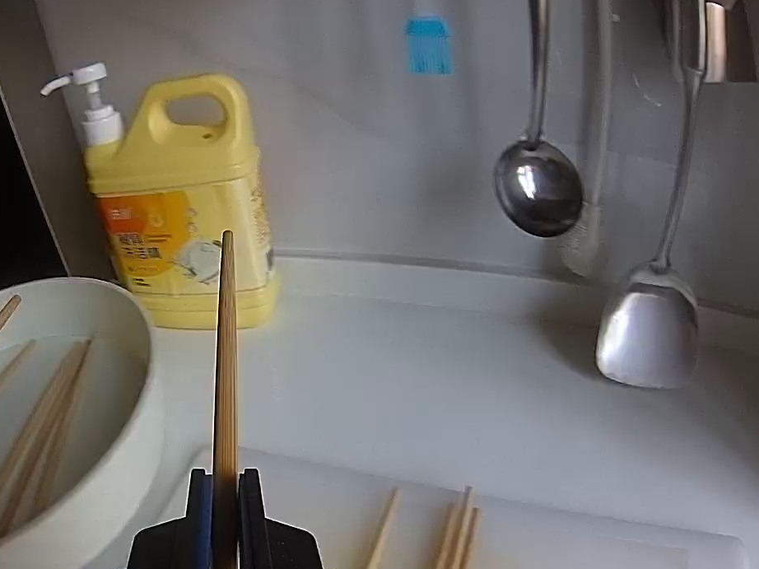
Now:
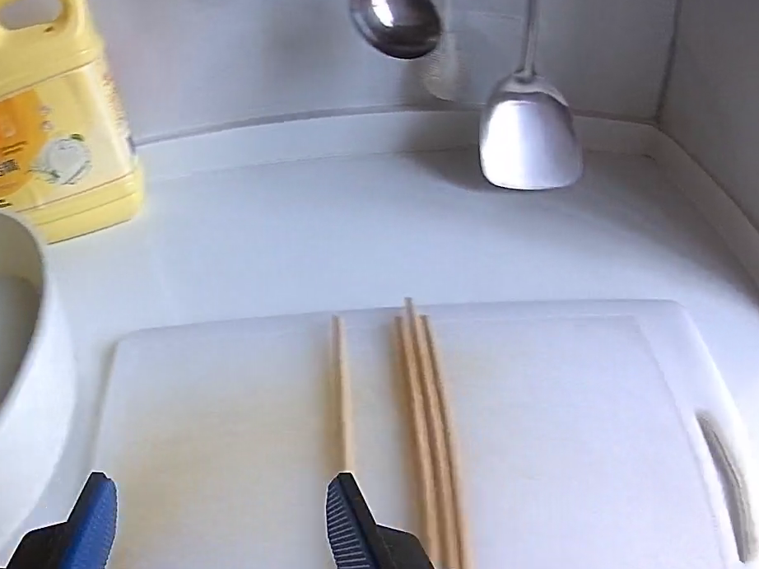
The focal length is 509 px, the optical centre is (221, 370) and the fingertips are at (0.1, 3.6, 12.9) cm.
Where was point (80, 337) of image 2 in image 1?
[172, 430]
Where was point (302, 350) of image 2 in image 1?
[354, 511]
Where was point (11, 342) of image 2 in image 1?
[110, 417]
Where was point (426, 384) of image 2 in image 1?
out of view
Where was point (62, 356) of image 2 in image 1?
[148, 443]
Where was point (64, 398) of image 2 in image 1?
[140, 482]
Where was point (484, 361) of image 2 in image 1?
[514, 565]
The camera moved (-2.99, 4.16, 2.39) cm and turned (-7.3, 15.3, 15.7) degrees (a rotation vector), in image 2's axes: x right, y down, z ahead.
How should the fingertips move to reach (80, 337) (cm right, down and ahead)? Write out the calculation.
Same point in image 1: (172, 430)
Lens distortion: small
With the camera's turn undone = (172, 430) rotated by (7.3, -15.3, -15.7) degrees = (41, 398)
Shift in y = 398 - 337 = 61 px
Pixels from centre = 398 - 370 = 28 px
Depth = (focal length * move down - pixels from centre * move ahead) / shift = (509 * 4.16 - 28 * 2.39) / 61 = (2117.44 - 66.92) / 61 = 2050.52 / 61 = 33.6 cm
Right of the camera ≈ -9.6 cm
Down from the camera ≈ -2.3 cm
Offset = (right, down, depth) - fingertips = (-9.6, -2.3, 33.6) - (0.1, 3.6, 12.9) = (-9.7, -5.9, 20.7) cm
Between the fingers? no
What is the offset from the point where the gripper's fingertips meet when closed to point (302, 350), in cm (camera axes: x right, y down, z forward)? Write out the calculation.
Same point in image 1: (354, 511)
Lens distortion: too large to triangulate
Depth ≈ 27.7 cm
Right of the camera = (x - centre x) * depth / focal length = (302 - 221) * 27.7 / 509 = 4.4 cm
Down from the camera = (y - centre y) * depth / focal length = (350 - 370) * 27.7 / 509 = -1.1 cm
Offset = (right, down, depth) - fingertips = (4.4, -1.1, 27.7) - (0.1, 3.6, 12.9) = (4.3, -4.7, 14.8) cm
Between the fingers? no
